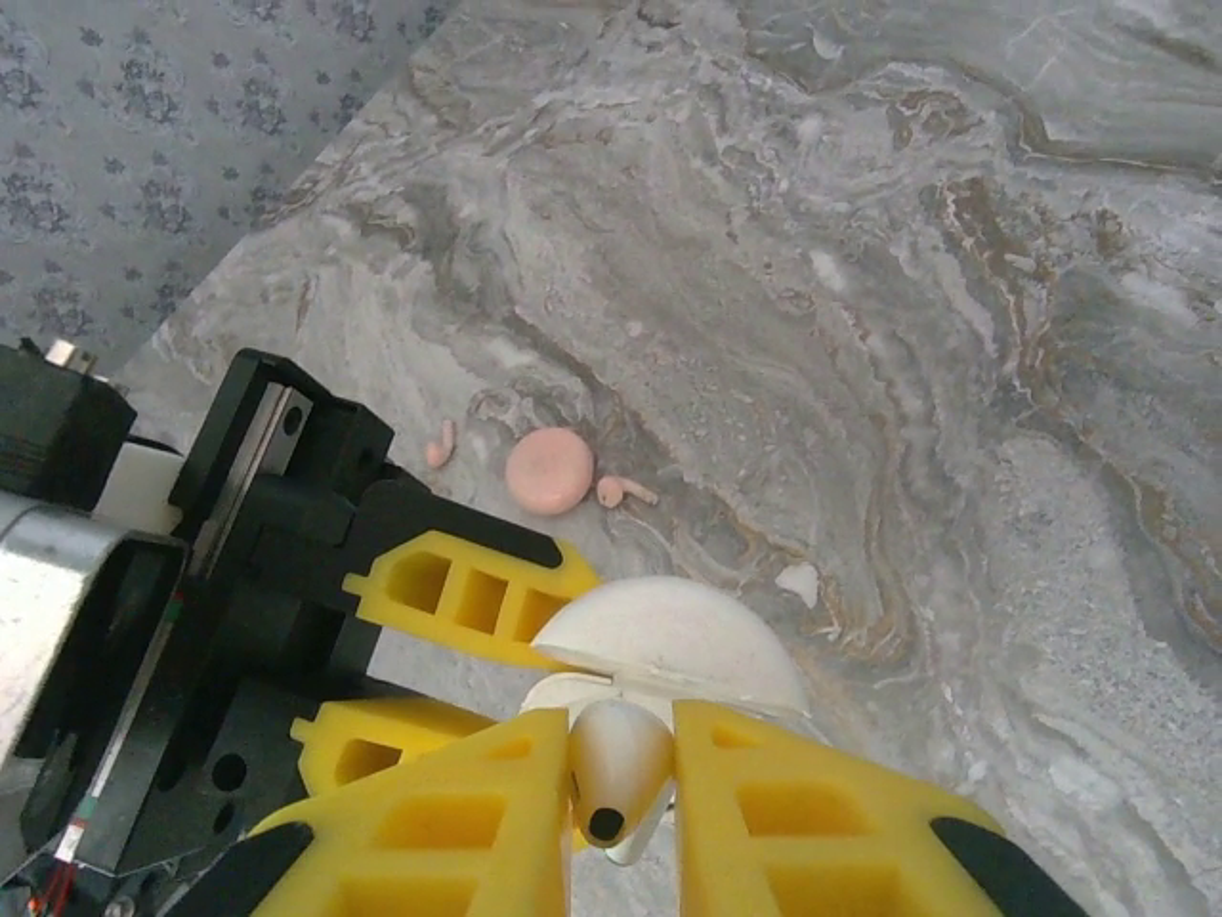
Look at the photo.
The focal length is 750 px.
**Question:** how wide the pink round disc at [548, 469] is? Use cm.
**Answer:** approximately 4.8 cm

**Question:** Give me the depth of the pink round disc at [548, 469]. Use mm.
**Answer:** approximately 402 mm

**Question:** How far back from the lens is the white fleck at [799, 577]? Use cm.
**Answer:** approximately 35.5 cm

